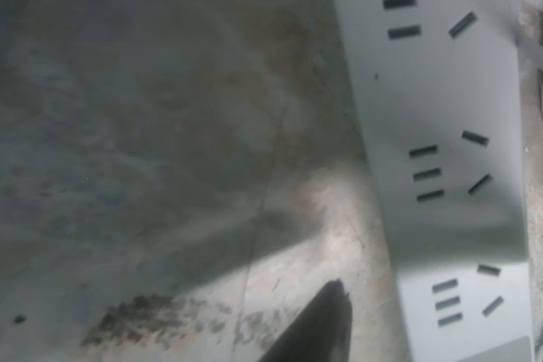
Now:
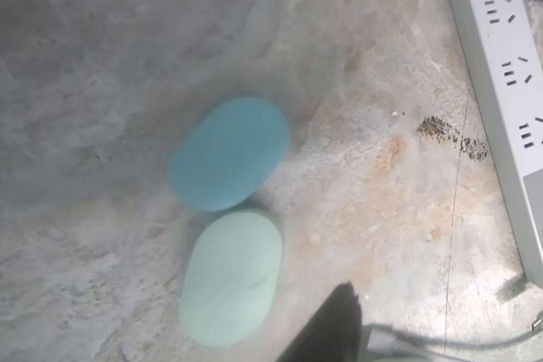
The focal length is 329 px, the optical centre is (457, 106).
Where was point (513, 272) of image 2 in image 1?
out of view
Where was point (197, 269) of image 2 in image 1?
out of view
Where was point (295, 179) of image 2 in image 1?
out of view
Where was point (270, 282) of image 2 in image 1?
out of view
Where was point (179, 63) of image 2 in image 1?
out of view
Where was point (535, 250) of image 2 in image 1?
out of view
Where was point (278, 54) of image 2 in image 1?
out of view
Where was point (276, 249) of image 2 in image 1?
out of view
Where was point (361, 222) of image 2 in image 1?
out of view
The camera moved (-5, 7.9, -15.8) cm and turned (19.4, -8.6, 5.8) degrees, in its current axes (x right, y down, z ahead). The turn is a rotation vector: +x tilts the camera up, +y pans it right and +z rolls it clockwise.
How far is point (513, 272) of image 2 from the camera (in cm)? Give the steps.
Same point in image 1: out of view, so can't triangulate
Depth ≈ 24.4 cm
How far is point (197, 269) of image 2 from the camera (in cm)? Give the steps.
Same point in image 1: out of view, so can't triangulate
Depth ≈ 16.3 cm
